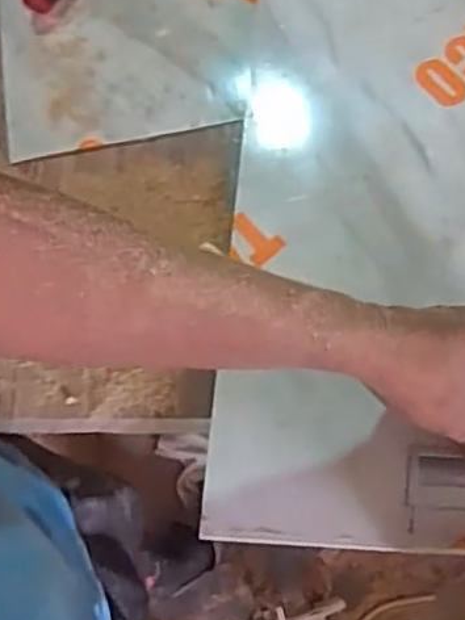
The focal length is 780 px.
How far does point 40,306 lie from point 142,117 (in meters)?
0.334

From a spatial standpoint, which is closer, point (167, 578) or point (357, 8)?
point (357, 8)

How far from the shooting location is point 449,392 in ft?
1.375

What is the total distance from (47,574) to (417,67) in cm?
44.1

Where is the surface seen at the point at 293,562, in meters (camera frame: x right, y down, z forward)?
(0.107, 0.441, 1.342)

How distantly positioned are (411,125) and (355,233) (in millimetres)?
98

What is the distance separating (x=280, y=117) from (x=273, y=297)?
0.885ft

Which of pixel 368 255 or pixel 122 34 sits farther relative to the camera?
pixel 122 34

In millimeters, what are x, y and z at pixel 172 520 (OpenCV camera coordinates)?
(-98, 360, 1349)

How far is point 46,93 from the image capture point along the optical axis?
665mm

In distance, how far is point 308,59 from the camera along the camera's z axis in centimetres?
62.1

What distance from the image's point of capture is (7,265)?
335mm

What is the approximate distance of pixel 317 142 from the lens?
0.598 metres

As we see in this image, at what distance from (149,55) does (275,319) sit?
359 mm

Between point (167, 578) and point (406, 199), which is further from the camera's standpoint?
point (167, 578)

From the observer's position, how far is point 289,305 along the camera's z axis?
0.386m

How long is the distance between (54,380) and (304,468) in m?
0.196

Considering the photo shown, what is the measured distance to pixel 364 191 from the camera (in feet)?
1.867

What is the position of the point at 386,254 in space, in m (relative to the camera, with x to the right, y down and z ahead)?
(0.110, -0.039, 0.546)

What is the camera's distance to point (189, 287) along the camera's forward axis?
36.9 cm

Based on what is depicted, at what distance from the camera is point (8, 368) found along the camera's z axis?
596mm

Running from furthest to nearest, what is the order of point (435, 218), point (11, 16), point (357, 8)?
point (11, 16) > point (357, 8) > point (435, 218)

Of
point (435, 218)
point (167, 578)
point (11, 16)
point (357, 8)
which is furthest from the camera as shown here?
point (167, 578)
